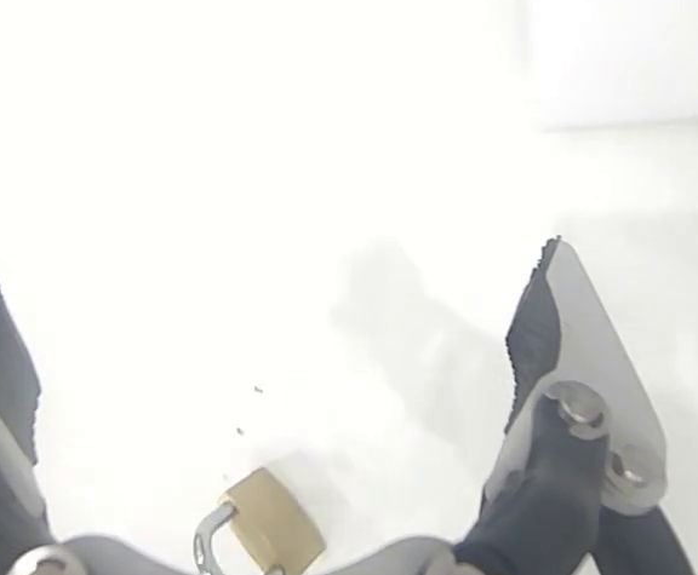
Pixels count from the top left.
From the camera's point of view, is the small brass padlock at [268, 534] or the spot at pixel [182, 326] farther away?
the spot at pixel [182, 326]
For this image, is the camera closer to the spot at pixel [429, 222] or not, when compared with the spot at pixel [173, 164]? Yes or no?
yes
distance the small brass padlock at [268, 534] and the spot at pixel [296, 61]
Answer in m. A rough figure will do.
approximately 0.21 m
How far away from the viewer does the spot at pixel [255, 499] sit? Answer in m. A rough figure will do.
approximately 0.26 m
depth of the spot at pixel [296, 61]
Answer in m. A rough figure will do.
approximately 0.26 m
What distance is the spot at pixel [488, 303] from the camera at? Answer in m. A rough figure will do.
approximately 0.24 m
The spot at pixel [207, 203] — depth? Answer in m. A rough figure will do.
approximately 0.28 m
